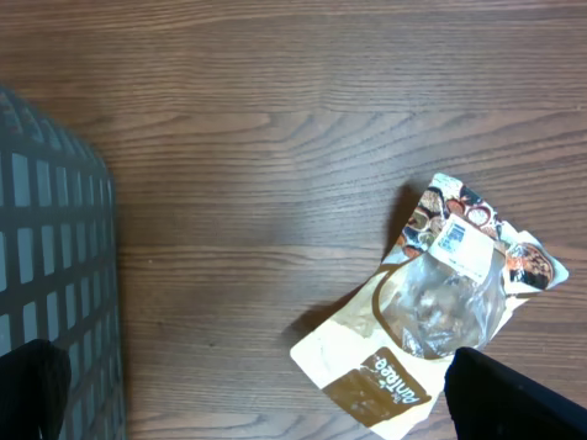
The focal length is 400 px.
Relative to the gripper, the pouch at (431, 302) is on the right.
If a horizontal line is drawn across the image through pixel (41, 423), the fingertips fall above it.
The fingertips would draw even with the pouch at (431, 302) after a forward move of 207 millimetres.
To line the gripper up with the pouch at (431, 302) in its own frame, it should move 153 millimetres right and 139 millimetres down.
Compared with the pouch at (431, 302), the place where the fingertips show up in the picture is lower.
